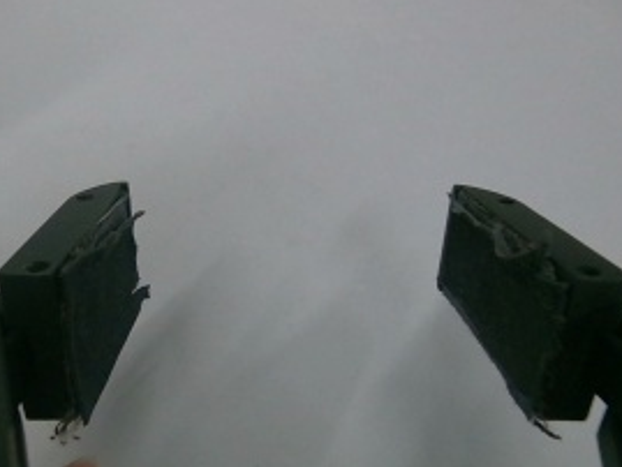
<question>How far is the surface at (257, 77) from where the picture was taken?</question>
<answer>approximately 16.8 cm</answer>
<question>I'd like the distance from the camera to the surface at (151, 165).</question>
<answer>approximately 14.2 cm</answer>
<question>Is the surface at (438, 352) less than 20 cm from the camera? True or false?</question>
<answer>true</answer>
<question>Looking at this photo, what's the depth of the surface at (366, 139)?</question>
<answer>approximately 15.7 cm</answer>
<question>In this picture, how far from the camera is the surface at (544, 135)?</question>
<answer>approximately 16.7 cm</answer>
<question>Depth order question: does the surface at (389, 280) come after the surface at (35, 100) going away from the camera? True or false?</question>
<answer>false</answer>
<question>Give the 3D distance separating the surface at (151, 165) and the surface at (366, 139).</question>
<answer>approximately 6.6 cm</answer>
